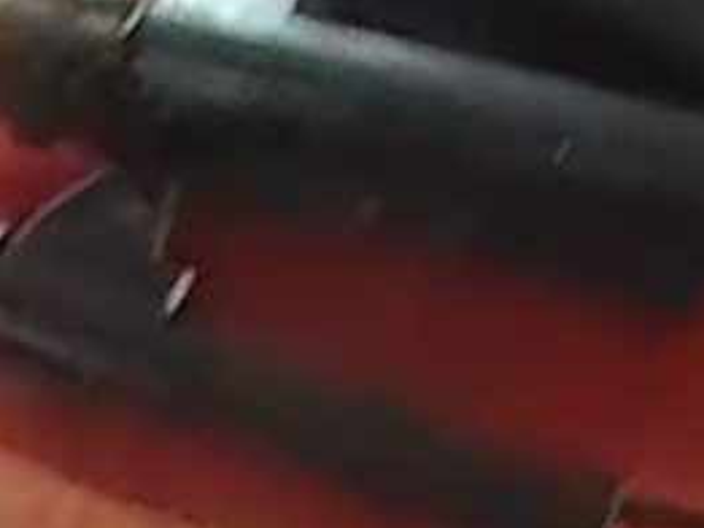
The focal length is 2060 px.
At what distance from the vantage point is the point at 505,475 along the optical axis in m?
0.498

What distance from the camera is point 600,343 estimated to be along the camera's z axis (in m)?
0.516

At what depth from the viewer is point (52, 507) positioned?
486mm

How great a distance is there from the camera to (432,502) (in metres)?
0.495

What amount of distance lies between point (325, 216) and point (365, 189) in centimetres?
1.2

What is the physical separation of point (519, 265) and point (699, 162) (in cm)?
5.3

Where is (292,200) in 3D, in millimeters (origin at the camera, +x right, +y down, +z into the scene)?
(-15, -16, 508)

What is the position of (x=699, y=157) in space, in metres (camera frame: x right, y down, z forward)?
(0.080, -0.025, 0.490)

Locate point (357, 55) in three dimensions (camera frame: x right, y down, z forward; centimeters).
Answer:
(0.1, -5.0, 50.0)

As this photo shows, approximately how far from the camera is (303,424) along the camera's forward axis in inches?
19.58

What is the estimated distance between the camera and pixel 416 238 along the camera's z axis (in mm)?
511

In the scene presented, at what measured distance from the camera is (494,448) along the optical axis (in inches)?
19.68

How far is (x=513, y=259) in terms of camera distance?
51.4 centimetres

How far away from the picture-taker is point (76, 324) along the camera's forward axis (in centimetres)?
49.6
